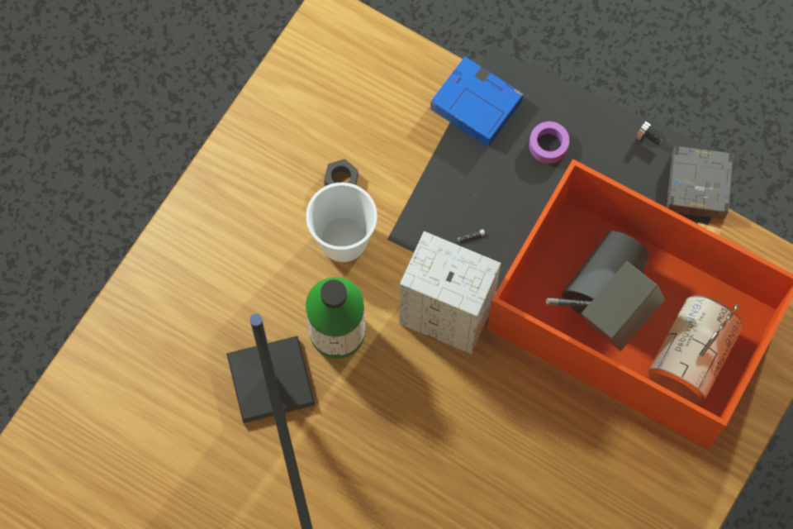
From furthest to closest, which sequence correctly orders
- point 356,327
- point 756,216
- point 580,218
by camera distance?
point 756,216, point 580,218, point 356,327

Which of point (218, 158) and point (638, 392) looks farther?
point (218, 158)

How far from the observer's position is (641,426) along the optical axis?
2.17 meters

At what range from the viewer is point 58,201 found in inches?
119.47

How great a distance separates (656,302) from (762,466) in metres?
0.89

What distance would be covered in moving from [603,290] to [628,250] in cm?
10.8

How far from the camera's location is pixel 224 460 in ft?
7.08

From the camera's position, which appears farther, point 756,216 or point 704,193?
point 756,216

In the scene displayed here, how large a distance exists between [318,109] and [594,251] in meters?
0.40

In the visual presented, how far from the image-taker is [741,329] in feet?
7.09

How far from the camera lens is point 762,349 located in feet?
6.82

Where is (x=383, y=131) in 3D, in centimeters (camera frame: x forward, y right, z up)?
(228.9, -1.6, 16.7)

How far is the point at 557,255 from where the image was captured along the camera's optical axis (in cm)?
223.5

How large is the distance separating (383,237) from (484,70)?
24.9 cm

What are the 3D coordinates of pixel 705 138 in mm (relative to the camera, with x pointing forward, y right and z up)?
(3074, 522, 213)

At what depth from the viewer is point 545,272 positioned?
2229mm

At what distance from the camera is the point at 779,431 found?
9.568 feet
